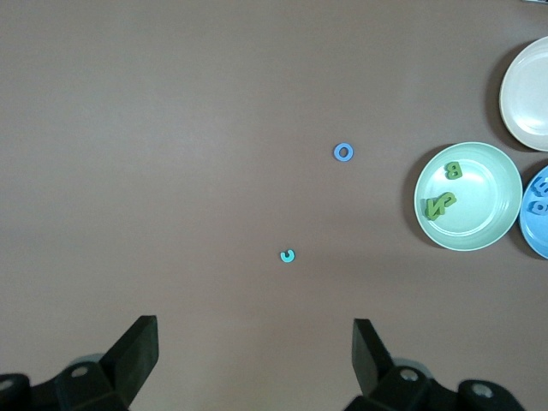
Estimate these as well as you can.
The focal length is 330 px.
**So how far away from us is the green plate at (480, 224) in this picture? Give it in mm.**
Roughly 624 millimeters

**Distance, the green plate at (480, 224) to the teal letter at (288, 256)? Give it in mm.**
Roughly 370 millimeters

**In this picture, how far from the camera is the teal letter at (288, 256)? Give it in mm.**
Roughly 627 millimeters

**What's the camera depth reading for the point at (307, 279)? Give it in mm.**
Roughly 634 millimeters

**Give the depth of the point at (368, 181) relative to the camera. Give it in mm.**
Roughly 615 millimeters

